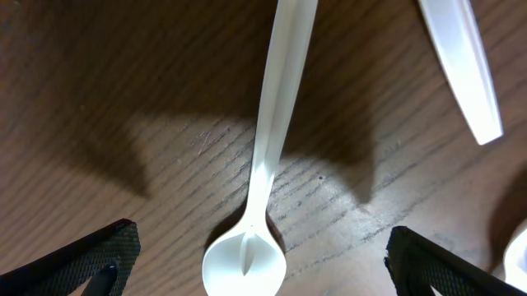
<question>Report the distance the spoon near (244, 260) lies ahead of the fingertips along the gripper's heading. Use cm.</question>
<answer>1.5 centimetres</answer>
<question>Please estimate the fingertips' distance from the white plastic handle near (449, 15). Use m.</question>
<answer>0.094 metres</answer>
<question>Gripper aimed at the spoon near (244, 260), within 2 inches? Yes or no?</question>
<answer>yes</answer>
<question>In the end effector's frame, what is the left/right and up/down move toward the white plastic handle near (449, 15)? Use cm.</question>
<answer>right: 5.6 centimetres, up: 7.4 centimetres</answer>
